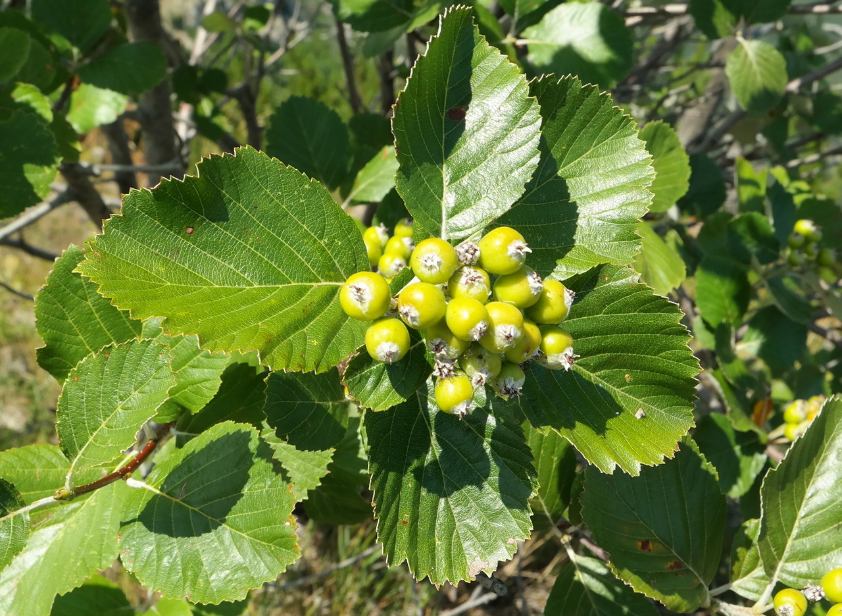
Between the unripe green fruit located at x=520, y=287 and the green leaf located at x=237, y=261, the distance is 7 centimeters.
The camera is separated from the unripe green fruit located at x=520, y=287 by 18 centimeters.
The distance from pixel x=479, y=488 to pixel x=587, y=148 is 10 centimeters.
Taking depth into account, pixel x=561, y=391 and pixel x=85, y=441 are 13 centimeters apart.
